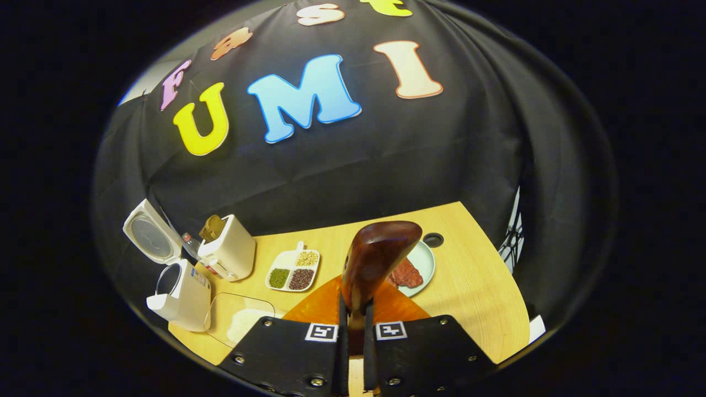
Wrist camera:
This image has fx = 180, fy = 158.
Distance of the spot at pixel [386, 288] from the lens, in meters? Around 0.115 m.
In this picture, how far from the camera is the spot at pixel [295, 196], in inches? Looks like 25.9 in.
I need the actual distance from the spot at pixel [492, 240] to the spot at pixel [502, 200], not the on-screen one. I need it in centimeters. About 25.4 cm, straight-line.
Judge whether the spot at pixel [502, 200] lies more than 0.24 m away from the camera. Yes
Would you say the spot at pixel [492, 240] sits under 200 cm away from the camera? Yes
